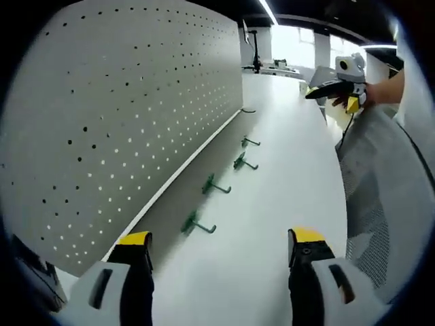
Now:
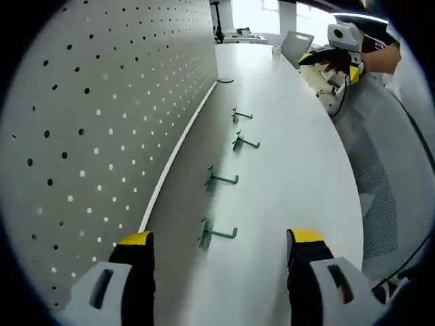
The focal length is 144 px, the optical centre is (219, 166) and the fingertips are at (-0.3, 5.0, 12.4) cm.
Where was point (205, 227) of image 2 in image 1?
[192, 218]
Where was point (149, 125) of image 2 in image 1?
[161, 142]
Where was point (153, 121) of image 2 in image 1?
[166, 140]
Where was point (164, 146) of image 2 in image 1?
[172, 161]
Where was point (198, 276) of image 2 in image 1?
[172, 254]
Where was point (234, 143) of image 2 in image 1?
[236, 162]
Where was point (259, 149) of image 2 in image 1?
[257, 170]
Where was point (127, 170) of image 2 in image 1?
[136, 171]
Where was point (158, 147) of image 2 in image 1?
[166, 160]
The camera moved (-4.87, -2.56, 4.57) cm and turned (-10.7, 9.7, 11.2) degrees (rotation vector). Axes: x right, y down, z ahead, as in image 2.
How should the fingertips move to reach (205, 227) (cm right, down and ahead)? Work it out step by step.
In image 1: (192, 218)
Lens distortion: small
Without the rotation = (192, 218) rotated by (10.7, -9.7, -11.2) degrees = (176, 197)
Shift in y = 197 - 227 = -30 px
Pixels from centre = 197 - 166 = 31 px
Depth = (focal length * move down - pixels from centre * move ahead) / shift = (144 * (-2.56) - 31 * 4.57) / (-30) = (-368.64 - 141.67) / (-30) = -510.31 / (-30) = 17.0 cm
Right of the camera: about -1.7 cm
Down from the camera: about 7.8 cm
Offset = (right, down, depth) - fingertips = (-1.7, 7.8, 17.0) - (-0.3, 5.0, 12.4) = (-1.4, 2.8, 4.6) cm
Would the fingertips close on that exact spot? no
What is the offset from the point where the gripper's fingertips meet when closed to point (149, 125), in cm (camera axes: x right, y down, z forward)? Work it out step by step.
In image 1: (161, 142)
Lens distortion: too large to triangulate
Depth by eye: about 17.6 cm
Right of the camera: about -9.5 cm
Down from the camera: about -5.5 cm
Offset = (right, down, depth) - fingertips = (-9.5, -5.5, 17.6) - (-0.3, 5.0, 12.4) = (-9.2, -10.5, 5.2) cm
Would the fingertips close on that exact spot? no
